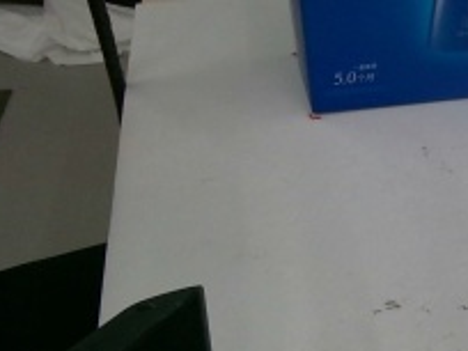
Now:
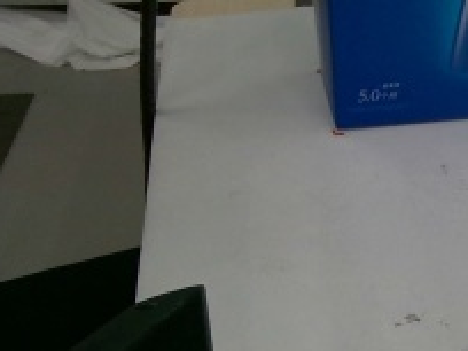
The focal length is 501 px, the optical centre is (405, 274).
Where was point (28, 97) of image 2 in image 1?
[6, 94]
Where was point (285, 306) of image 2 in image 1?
[259, 295]
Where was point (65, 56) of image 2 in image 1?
[43, 50]
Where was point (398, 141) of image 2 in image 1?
[377, 124]
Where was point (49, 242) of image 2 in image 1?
[31, 241]
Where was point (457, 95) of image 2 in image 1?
[437, 75]
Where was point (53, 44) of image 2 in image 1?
[31, 39]
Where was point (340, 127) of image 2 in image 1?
[317, 111]
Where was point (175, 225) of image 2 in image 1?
[144, 215]
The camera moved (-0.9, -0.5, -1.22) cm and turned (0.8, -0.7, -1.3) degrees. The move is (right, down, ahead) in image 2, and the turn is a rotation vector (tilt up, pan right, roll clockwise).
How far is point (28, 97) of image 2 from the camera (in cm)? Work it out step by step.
Match in image 1: (6, 94)
Lens distortion: small
Corrected for the turn = (6, 94) rotated by (-0.8, 0.7, 1.3) degrees = (22, 95)
Disparity in x = 22 − 28 = -6 px, too small to triangulate
Depth ≈ 148.6 cm
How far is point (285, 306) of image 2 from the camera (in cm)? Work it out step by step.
Match in image 1: (259, 295)
Lens distortion: small
Corrected for the turn = (259, 295) rotated by (-0.8, 0.7, 1.3) degrees = (265, 299)
Disparity in x = 265 − 285 = -20 px
Pixels from centre = 265 − 405 = -140 px
Depth = (focal length × move right − pixels from centre × move ahead) ÷ disparity = (501 × (-0.9) − (-140) × (-1.22)) ÷ (-20) = (-450.9 − 170.8) ÷ (-20) = -621.7 ÷ (-20) = 31.1 cm
